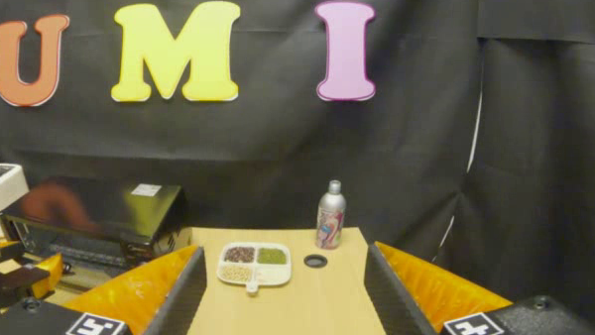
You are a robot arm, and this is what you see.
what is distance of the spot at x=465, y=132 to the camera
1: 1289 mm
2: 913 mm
2
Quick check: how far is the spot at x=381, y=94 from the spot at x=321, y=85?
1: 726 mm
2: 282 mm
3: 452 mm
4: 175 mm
4
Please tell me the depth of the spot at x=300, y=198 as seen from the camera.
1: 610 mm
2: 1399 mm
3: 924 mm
3
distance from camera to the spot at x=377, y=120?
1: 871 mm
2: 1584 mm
1
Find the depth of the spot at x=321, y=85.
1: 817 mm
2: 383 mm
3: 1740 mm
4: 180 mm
1
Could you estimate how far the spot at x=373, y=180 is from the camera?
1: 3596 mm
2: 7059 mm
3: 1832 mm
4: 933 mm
4
